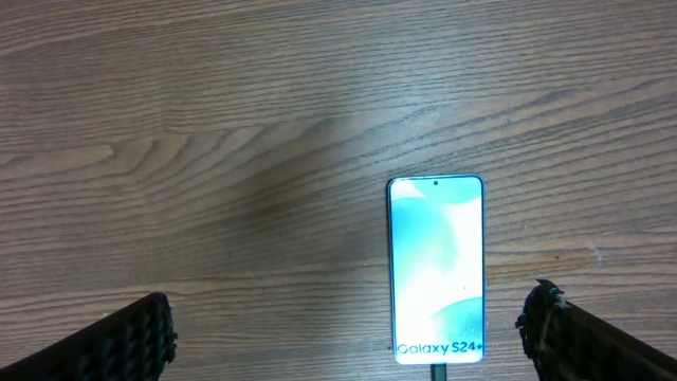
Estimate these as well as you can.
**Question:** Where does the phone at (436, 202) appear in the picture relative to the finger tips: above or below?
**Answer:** The phone at (436, 202) appears above the finger tips in the picture.

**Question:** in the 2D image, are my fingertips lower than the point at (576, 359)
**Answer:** No.

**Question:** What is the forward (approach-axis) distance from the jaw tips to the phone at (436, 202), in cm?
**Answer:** I'd say 17.0 centimetres.

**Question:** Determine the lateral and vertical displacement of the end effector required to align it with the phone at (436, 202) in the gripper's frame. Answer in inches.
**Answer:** Move the gripper 3.0 inches right and 2.2 inches down.

